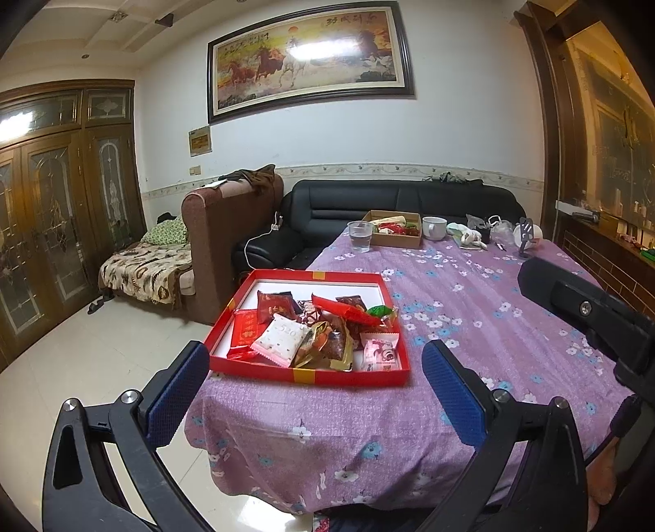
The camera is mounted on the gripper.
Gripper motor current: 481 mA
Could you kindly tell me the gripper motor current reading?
481 mA

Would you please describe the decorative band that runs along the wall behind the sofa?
It is a pale, narrow border with a small repeating decorative pattern.

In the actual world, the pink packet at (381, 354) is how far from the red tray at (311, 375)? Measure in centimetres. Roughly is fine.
9

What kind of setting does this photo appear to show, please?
It appears to be a living room in a home, with a sofa and a table.

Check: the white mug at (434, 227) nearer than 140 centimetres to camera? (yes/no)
Yes

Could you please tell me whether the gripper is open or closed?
The gripper is open, with its two jaws held wide apart.

